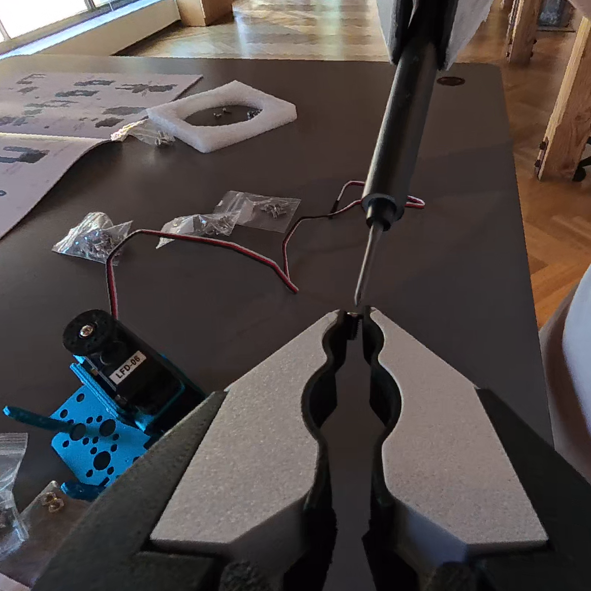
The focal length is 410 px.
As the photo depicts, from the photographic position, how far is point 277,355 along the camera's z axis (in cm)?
10.9

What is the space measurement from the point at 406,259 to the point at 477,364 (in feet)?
0.320

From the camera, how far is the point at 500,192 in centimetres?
32.8

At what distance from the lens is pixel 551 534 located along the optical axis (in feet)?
0.180

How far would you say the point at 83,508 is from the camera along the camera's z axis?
18.0 cm

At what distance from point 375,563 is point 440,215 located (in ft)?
0.824

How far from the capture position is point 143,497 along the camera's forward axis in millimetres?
72

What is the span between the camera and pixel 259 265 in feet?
0.965

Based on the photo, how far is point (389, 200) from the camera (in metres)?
0.149

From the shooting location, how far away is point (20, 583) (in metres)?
0.161

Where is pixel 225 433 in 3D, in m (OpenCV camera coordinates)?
(-0.014, 0.029, 0.085)

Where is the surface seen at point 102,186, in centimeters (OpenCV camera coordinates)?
(-16.3, -9.0, 40.7)

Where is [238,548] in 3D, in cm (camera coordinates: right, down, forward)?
(-0.9, 4.0, 6.1)

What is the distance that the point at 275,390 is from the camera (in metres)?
0.096
